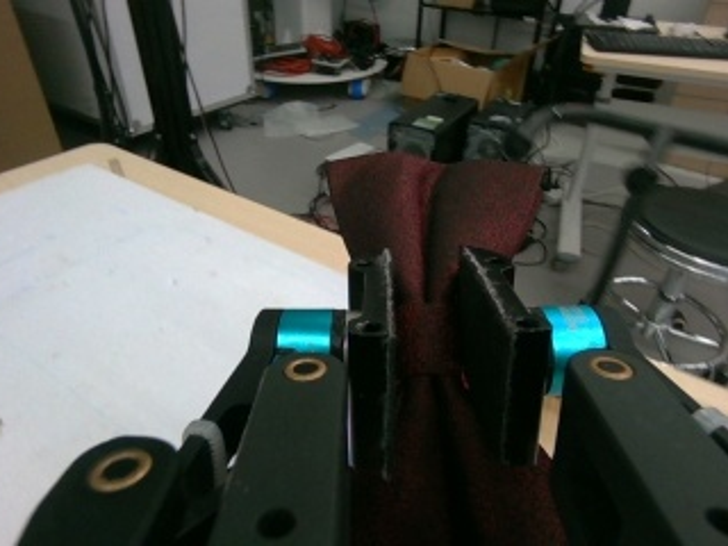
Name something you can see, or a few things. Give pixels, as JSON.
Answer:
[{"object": "dark red bow tie", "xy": [437, 203]}]

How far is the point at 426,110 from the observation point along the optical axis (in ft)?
5.478

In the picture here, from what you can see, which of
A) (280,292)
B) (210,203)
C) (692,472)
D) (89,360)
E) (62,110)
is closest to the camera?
(692,472)

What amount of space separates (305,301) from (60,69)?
2297 millimetres

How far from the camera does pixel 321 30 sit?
294.5 centimetres

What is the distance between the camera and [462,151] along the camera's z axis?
1.723m

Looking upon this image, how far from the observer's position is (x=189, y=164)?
1436 mm

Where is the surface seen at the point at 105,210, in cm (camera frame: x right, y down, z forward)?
(-26.8, -6.5, 51.8)

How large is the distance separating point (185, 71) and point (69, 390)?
1.184 metres

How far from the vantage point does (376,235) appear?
5.08 inches

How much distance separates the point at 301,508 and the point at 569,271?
171.1cm

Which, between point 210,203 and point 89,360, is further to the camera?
point 210,203

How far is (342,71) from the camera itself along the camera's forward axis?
9.310 feet

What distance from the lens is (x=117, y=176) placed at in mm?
581

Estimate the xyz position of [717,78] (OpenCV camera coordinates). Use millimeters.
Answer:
(785, -432, 1069)

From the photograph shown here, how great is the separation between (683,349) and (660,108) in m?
0.833

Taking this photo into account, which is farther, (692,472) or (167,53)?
(167,53)

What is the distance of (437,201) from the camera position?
0.139 m
